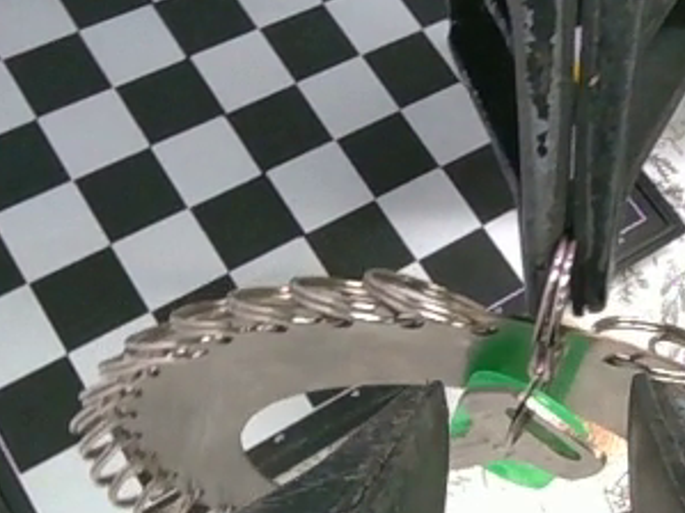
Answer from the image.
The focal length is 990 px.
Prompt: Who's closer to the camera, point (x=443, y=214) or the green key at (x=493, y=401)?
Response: the green key at (x=493, y=401)

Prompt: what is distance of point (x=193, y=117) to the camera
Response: 47.3 cm

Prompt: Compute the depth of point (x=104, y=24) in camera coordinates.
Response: 49.5 cm

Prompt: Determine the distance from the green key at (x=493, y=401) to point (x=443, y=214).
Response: 29.9 cm

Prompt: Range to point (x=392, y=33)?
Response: 49.8 cm

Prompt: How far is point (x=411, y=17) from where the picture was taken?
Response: 50.4 cm

